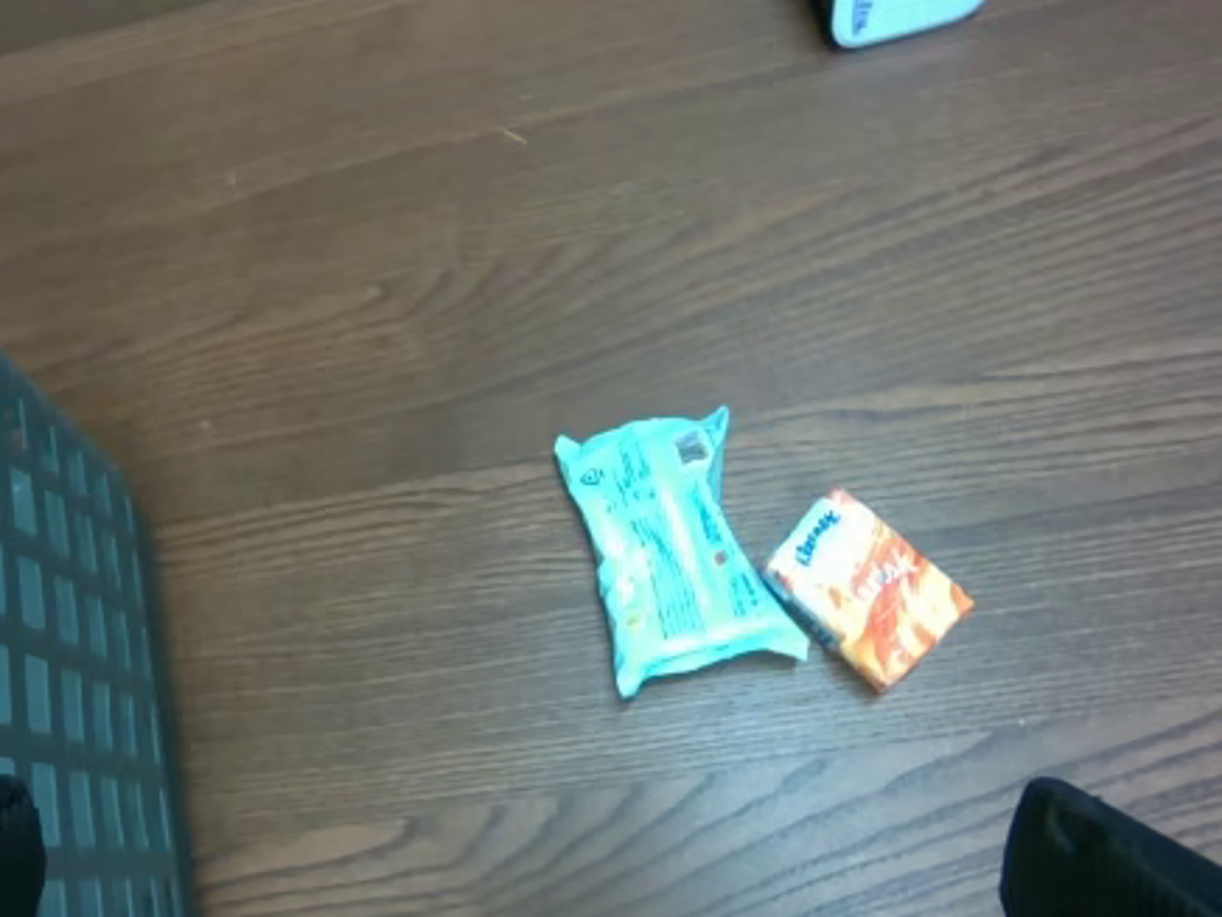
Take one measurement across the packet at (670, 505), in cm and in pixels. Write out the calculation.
Real size ≈ 11.7 cm
Opposite edges: (648, 421), (712, 662)
Size in pixels = √((712 - 648)² + (662 - 421)²) = 249 px
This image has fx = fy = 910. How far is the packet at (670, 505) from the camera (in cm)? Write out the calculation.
Distance = focal length · real size / size in pixels = 910 · 11.7 / 249 = 42.8 cm
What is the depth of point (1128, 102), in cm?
47.4
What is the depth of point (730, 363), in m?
0.458
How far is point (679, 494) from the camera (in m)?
0.407
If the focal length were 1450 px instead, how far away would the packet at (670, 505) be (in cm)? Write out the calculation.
Distance = focal length · real size / size in pixels = 1450 · 11.7 / 249 = 68.1 cm
